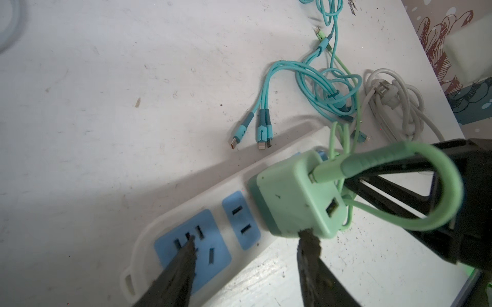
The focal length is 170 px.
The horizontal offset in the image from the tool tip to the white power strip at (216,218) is 0.017 m to the left.
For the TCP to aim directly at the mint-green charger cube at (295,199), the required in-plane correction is 0.031 m to the right and 0.018 m up.
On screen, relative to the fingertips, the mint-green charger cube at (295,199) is higher.
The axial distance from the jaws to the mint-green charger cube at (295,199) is 0.017 m.
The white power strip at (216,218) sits 0.112 m from the camera.
